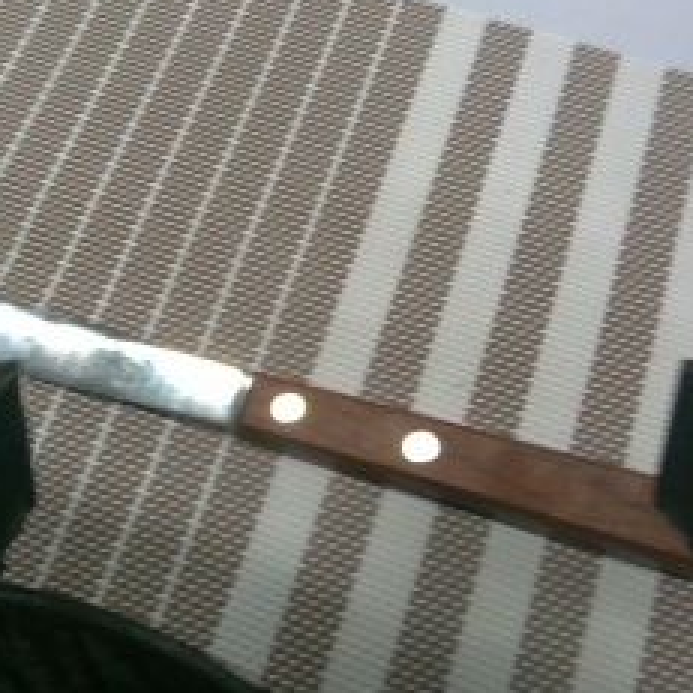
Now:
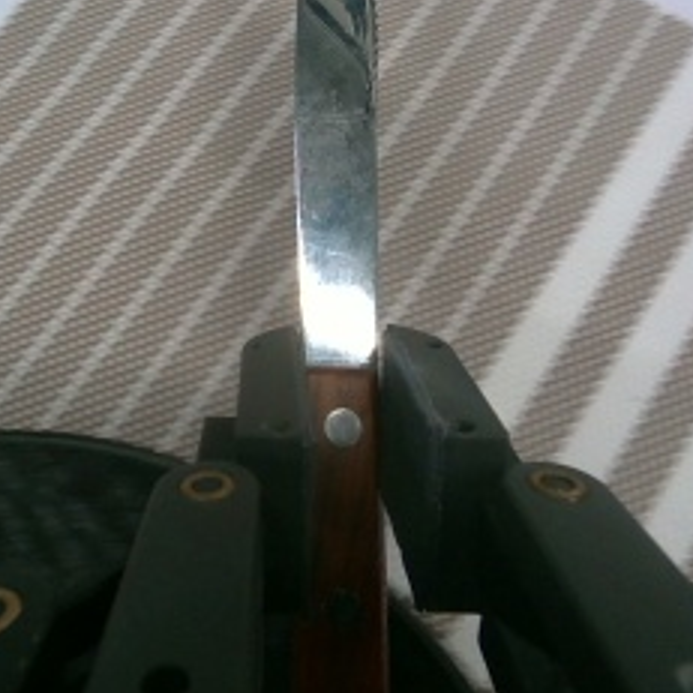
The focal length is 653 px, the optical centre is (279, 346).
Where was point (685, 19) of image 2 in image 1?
[425, 0]
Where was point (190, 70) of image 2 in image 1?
out of view
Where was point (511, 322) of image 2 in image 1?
[316, 338]
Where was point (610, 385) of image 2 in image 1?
[430, 377]
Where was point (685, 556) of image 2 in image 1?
hidden
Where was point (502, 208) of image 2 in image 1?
[284, 225]
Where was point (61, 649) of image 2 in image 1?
on the gripper
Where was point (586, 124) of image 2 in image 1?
[351, 122]
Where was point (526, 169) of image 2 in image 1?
[301, 181]
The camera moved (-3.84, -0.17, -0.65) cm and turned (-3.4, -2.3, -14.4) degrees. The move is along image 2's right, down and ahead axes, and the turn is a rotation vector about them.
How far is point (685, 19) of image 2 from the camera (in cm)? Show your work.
In image 1: (425, 0)
Lens distortion: small
Corrected for the turn = (425, 0) rotated by (3.4, 2.3, 14.4) degrees = (548, -2)
Disparity in x = 548 - 685 = -137 px
Pixels from centre = 548 - 279 = 269 px
Depth = (focal length × move right - pixels from centre × move ahead) / disparity = (653 × (-3.84) - 269 × (-0.65)) / (-137) = (-2507.52 - (-174.85)) / (-137) = -2332.67 / (-137) = 17.0 cm
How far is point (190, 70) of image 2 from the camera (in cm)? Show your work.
In image 1: out of view, so can't triangulate
Depth ≈ 16.6 cm
